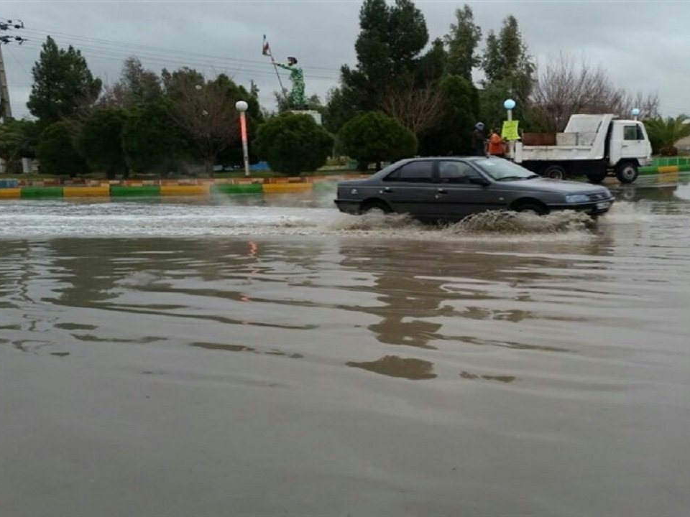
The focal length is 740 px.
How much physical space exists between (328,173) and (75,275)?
2066 centimetres

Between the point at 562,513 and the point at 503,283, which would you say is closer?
the point at 562,513

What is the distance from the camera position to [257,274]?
7969 millimetres

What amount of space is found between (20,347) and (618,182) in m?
21.9

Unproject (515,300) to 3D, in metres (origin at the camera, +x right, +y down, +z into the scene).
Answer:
(1.43, 0.35, 6.26)

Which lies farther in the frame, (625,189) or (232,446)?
(625,189)

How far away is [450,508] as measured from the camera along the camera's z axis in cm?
283

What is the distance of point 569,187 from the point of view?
10823 mm

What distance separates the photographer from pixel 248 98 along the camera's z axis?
105 ft

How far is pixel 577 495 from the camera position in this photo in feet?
9.51

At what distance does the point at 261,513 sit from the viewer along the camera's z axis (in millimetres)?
2832

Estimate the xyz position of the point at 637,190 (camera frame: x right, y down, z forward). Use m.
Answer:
(7.80, -1.81, 19.91)

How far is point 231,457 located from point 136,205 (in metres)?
16.9

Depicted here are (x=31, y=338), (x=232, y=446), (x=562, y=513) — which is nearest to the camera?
(x=562, y=513)

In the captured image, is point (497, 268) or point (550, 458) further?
point (497, 268)

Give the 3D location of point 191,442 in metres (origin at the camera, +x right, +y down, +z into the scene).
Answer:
(-0.72, 0.86, 3.47)

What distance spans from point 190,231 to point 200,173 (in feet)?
60.1

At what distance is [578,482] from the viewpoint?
299 centimetres

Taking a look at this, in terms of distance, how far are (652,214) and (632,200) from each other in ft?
12.1

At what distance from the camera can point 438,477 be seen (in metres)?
3.06

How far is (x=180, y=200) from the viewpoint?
20.7 m

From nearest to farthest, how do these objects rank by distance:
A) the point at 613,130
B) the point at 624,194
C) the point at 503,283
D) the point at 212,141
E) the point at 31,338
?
the point at 31,338, the point at 503,283, the point at 624,194, the point at 613,130, the point at 212,141

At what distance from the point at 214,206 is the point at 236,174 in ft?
41.2
